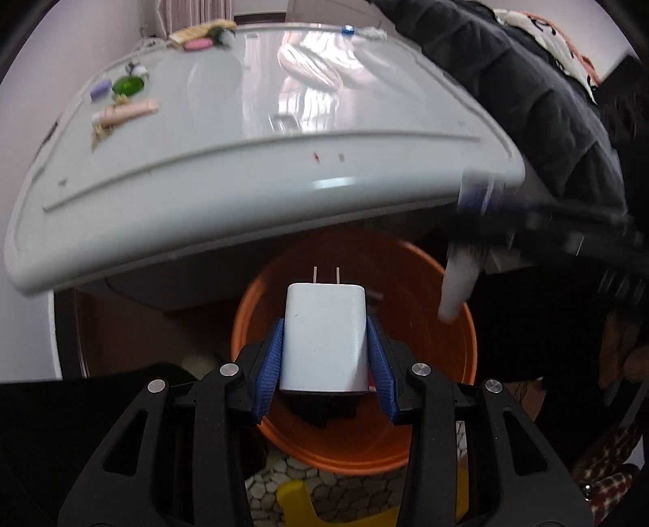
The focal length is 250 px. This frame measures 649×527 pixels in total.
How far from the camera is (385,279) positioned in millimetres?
314

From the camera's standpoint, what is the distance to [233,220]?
141 mm

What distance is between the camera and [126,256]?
0.121 metres

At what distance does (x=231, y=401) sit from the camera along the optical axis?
0.063m

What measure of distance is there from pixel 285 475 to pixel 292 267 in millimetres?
402

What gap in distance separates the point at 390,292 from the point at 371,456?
209mm

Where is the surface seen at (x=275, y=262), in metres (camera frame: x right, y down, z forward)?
(-0.045, -0.001, 0.217)

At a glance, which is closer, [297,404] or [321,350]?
[321,350]

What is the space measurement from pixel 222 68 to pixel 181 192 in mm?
212

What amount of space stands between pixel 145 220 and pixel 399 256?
237 millimetres

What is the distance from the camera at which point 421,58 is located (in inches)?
13.04

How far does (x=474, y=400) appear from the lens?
0.063 meters

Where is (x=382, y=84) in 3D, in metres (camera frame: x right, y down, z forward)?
(0.070, -0.225, 0.248)

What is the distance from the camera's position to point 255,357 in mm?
84

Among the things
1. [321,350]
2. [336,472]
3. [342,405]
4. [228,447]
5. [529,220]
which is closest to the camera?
[228,447]

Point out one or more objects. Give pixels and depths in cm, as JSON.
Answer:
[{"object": "round orange bin", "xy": [395, 446], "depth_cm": 19.4}, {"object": "white wall charger", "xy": [325, 339], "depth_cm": 10.6}]

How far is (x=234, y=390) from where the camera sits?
67 mm

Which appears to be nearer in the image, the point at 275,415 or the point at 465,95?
the point at 275,415
